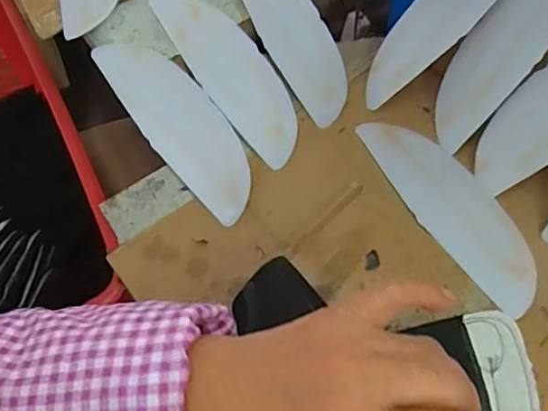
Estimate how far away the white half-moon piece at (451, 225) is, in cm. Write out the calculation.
Endpoints: (365, 123), (532, 303)
Actual size ≈ 22.3 cm
Size in pixels = √((532 - 365)² + (303 - 123)²) = 246 px
Focal length ≈ 550 px
Depth = focal length · actual size / size in pixels = 550 · 22.3 / 246 = 49.9 cm
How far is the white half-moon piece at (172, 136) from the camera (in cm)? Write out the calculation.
Endpoints: (97, 47), (240, 217)
Actual size ≈ 21.9 cm
Size in pixels = √((240 - 97)² + (217 - 47)²) = 222 px
Depth = focal length · actual size / size in pixels = 550 · 21.9 / 222 = 54.3 cm
